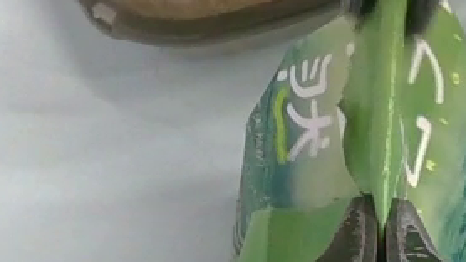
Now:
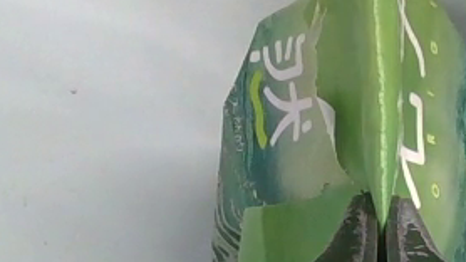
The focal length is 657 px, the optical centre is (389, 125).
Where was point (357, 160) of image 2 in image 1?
moved
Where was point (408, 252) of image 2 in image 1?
on the gripper
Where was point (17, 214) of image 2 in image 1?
out of view
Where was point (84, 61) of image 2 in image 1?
out of view
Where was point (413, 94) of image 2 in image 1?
moved
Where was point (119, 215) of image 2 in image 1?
out of view
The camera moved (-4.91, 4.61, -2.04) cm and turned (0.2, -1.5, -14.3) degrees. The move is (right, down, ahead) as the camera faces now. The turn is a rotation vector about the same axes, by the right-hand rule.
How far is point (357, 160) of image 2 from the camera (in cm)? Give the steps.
Match in image 1: it moved, so can't triangulate
Depth ~ 14.3 cm
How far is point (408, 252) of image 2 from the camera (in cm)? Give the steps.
Match in image 1: it moves with the camera, so can't triangulate
Depth ~ 11.2 cm
